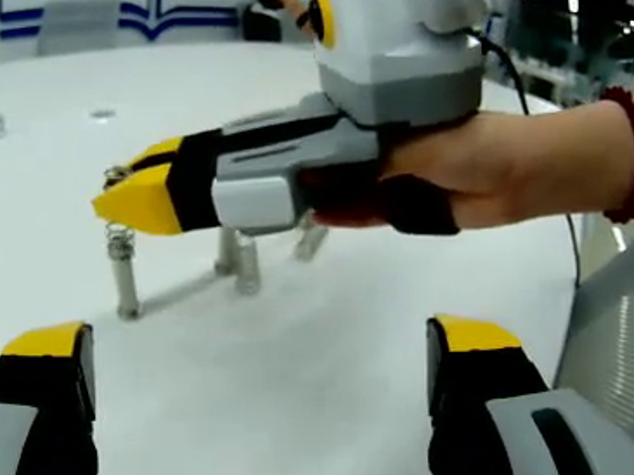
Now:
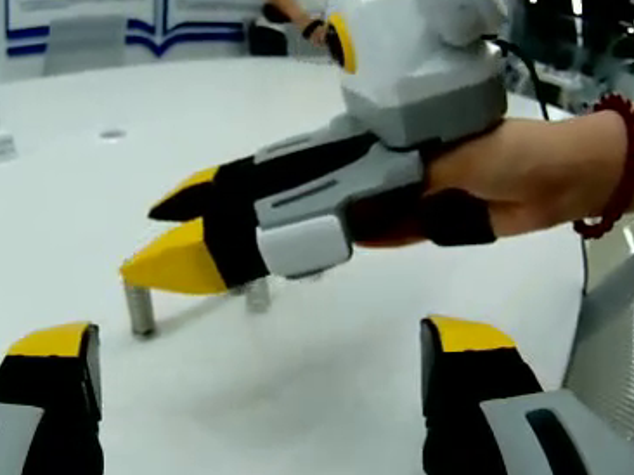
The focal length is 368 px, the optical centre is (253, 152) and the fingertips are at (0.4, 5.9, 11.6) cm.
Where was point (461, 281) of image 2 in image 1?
[442, 273]
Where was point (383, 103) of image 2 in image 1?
[356, 79]
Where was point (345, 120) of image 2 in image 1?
[319, 98]
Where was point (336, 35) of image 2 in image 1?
[319, 11]
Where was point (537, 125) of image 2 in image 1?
[512, 119]
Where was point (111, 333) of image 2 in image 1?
[99, 315]
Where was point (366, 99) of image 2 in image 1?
[339, 76]
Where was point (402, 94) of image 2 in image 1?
[376, 72]
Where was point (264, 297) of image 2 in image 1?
[255, 281]
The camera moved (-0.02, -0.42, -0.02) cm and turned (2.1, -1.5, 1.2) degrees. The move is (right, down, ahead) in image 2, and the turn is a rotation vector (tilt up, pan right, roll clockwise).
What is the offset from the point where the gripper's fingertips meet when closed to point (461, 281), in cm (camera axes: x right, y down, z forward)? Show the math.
Same point in image 1: (442, 273)
Lens distortion: too large to triangulate
Estimated depth: about 26.7 cm
Right of the camera: about 18.0 cm
Down from the camera: about 11.1 cm
From the fingertips = (right, down, depth) - fingertips = (18.0, 11.1, 26.7) - (0.4, 5.9, 11.6) = (17.6, 5.2, 15.1) cm
Between the fingers? no
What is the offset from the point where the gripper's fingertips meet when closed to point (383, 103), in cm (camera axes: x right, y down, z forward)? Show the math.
Same point in image 1: (356, 79)
Lens distortion: too large to triangulate
Estimated depth: about 12.9 cm
Right of the camera: about 4.8 cm
Down from the camera: about -1.8 cm
From the fingertips = (right, down, depth) - fingertips = (4.8, -1.8, 12.9) - (0.4, 5.9, 11.6) = (4.4, -7.7, 1.3) cm
Between the fingers? no
